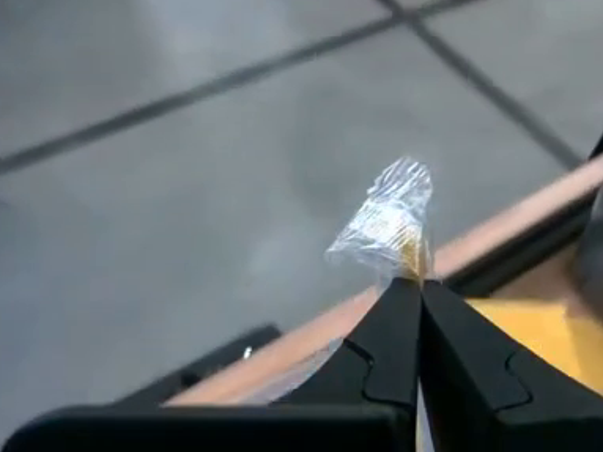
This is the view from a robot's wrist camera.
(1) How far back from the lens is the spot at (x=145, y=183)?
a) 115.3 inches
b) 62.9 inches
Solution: b)
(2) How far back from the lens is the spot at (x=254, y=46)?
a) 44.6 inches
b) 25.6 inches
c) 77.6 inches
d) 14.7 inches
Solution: c)
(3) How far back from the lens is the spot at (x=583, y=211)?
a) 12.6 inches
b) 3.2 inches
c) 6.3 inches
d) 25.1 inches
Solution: a)
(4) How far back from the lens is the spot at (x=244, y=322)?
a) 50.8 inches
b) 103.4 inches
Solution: a)
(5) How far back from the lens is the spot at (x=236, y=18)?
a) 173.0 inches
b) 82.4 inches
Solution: b)
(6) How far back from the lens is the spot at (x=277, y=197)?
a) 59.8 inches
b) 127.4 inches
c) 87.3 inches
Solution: a)
